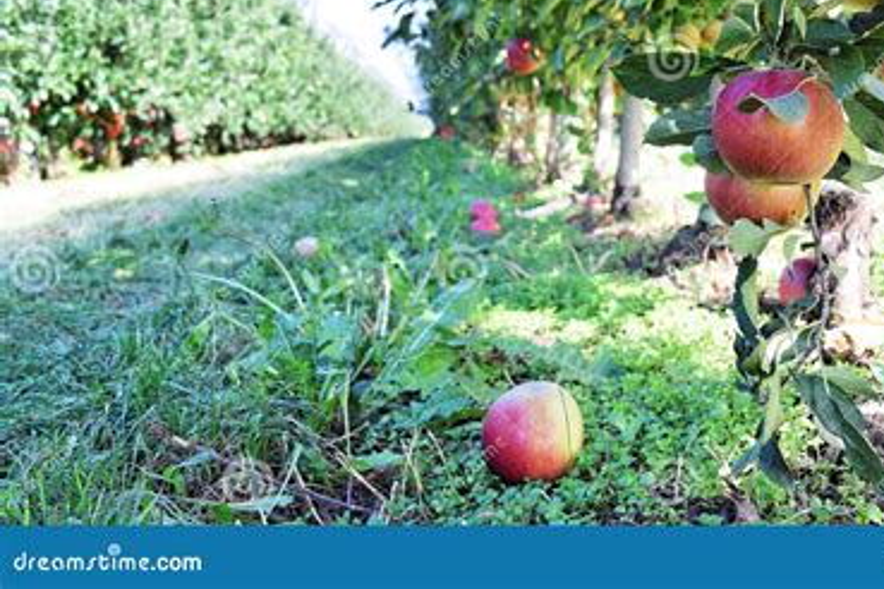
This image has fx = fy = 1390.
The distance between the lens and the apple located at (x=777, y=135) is 75.6 centimetres.
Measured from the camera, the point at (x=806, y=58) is 80.2 centimetres away.
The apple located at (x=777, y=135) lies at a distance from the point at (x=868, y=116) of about 10.2 centimetres.
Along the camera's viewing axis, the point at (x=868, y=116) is 83.2 centimetres out.
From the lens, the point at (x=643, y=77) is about 85.0 centimetres away.
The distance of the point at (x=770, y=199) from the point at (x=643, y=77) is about 10.7 centimetres.
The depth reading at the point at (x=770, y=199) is 84.0 centimetres.
